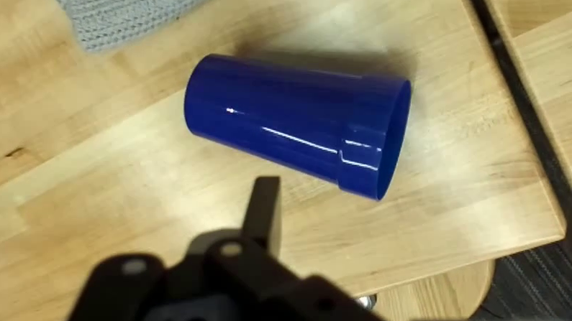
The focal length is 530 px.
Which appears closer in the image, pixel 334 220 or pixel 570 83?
pixel 570 83

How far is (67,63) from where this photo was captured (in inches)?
19.29

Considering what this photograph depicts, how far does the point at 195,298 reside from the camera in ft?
0.366

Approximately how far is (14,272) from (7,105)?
0.195 meters

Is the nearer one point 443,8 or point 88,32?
point 443,8

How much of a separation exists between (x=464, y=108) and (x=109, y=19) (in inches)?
11.18

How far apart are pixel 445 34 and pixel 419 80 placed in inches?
1.54

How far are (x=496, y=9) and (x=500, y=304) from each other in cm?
131.2

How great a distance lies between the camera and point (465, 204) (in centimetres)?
40.5

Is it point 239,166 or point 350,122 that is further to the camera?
point 239,166

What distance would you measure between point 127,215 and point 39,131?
117 millimetres

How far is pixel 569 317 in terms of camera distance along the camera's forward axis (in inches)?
54.90

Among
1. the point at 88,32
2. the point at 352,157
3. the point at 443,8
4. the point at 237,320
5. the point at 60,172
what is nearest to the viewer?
the point at 237,320

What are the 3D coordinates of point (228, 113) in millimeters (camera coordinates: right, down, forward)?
(-41, -34, 383)

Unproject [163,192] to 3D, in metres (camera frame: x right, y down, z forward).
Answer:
(-0.112, 0.029, 0.502)

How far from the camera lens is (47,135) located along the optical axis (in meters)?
0.528

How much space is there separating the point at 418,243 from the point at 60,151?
0.349m

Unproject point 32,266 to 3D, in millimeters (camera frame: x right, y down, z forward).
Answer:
(-270, 114, 596)

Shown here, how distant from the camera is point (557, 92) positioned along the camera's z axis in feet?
1.171

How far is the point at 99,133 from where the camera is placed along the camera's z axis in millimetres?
505

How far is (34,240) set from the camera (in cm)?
58.2

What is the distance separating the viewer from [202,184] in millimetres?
485

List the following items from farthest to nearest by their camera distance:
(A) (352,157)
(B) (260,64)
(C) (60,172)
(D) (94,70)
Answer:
(C) (60,172) > (D) (94,70) > (B) (260,64) > (A) (352,157)
